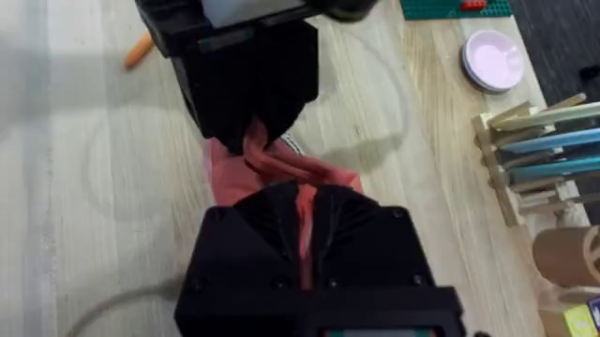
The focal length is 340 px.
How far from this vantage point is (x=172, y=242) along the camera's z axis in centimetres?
29.8

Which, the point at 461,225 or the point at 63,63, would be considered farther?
the point at 461,225

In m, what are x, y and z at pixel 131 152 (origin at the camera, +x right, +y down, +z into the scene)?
(-0.156, -0.010, 0.310)

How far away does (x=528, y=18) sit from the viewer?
5.562 ft

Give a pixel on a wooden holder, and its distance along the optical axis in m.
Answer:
(538, 153), 0.331 m

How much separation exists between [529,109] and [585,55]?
1886 millimetres

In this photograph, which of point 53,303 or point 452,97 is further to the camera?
point 452,97

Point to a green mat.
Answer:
[454, 7]

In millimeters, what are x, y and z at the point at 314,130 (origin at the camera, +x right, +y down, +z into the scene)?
(11, -34, 354)

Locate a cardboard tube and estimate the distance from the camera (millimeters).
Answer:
(567,257), 336 millimeters

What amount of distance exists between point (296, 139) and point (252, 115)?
106 mm

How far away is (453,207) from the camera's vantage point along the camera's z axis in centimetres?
36.5

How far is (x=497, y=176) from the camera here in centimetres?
37.5

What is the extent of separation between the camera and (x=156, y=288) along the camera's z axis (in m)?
0.286

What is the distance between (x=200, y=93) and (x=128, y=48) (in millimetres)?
188

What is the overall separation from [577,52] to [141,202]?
2145mm

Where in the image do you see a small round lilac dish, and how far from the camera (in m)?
[496,57], 0.421 m

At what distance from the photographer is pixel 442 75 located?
40.8 centimetres

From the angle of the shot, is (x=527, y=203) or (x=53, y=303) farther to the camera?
(x=527, y=203)

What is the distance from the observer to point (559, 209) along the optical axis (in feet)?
1.211

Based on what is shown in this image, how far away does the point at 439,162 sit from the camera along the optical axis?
375mm
